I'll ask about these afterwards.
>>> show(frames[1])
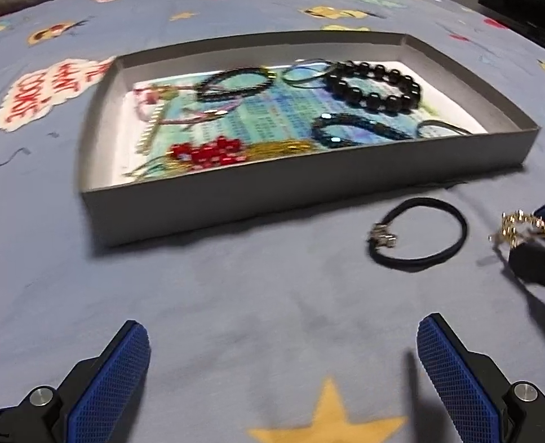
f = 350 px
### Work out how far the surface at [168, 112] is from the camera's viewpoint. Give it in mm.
241

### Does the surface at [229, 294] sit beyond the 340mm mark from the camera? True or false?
false

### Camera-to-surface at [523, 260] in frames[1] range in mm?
125

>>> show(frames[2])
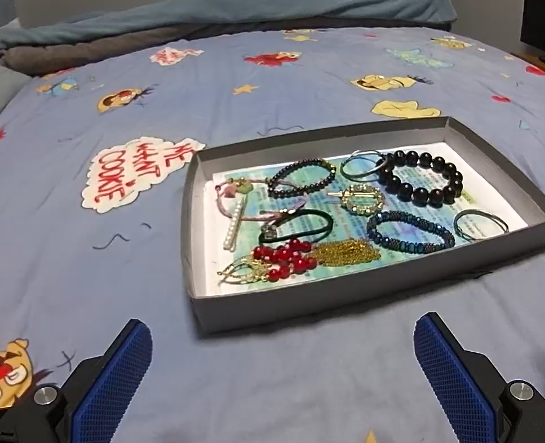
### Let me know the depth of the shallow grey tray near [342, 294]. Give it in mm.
207

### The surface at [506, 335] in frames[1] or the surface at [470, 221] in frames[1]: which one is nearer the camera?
surface at [506, 335] in frames[1]

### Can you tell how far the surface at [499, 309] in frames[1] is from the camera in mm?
128

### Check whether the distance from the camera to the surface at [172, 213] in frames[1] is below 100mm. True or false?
false

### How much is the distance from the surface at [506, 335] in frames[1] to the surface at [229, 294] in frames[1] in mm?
121

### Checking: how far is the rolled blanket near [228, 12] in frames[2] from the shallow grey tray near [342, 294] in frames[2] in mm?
1079

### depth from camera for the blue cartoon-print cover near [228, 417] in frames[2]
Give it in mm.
165

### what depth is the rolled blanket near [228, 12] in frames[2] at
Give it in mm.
982

